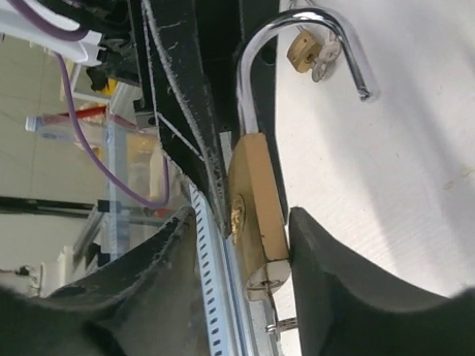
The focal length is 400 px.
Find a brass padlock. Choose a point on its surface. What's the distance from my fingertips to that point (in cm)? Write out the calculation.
Where the fingertips would meet: pixel (243, 214), depth: about 14.9 cm
Brass padlock: pixel (258, 225), depth: about 14.0 cm
Ahead = object depth - fingertip depth = 14.0 - 14.9 = -0.9 cm
Right of the fingertips: about 0.5 cm
Down from the fingertips: about 0.3 cm
Total distance = sqrt(ahead^2 + right^2 + down^2) = sqrt((-0.9)^2 + 0.5^2 + 0.3^2) = 1.1 cm
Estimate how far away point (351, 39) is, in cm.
17.0
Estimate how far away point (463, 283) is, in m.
0.217
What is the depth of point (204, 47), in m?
0.197
